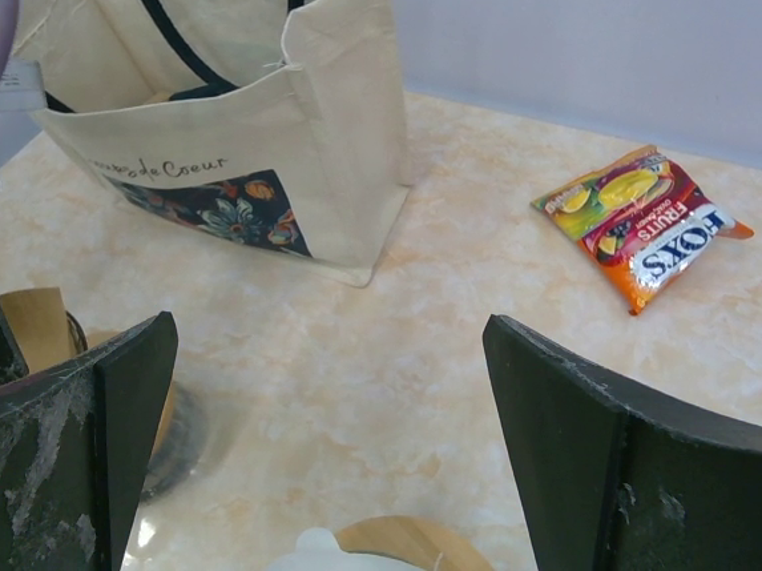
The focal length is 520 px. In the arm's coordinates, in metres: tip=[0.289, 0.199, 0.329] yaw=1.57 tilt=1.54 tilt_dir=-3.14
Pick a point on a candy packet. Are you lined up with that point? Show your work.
Candy packet: pixel (637, 214)
Spot straight below the gripper: (389, 536)
Gap right in the picture ~ 0.245 m
Gap up in the picture ~ 0.244 m
Picture right, in the arm's axes = (cos(yaw), sin(yaw)) = (cos(1.57), sin(1.57)) = (0.001, 1.000)
Picture up, in the arm's axes = (-sin(yaw), cos(yaw)) = (-1.000, 0.001)
Move = gap right * picture right + gap up * picture up = 0.245 * (0.001, 1.000) + 0.244 * (-1.000, 0.001) = (-0.244, 0.245) m
Target = tip + move = (0.289, 0.199) + (-0.244, 0.245) = (0.045, 0.444) m
Length of the move = sqrt((-0.244)**2 + 0.245**2) = 0.346 m
Lined up (within 0.02 m)? 0.346 >= 0.02, so no
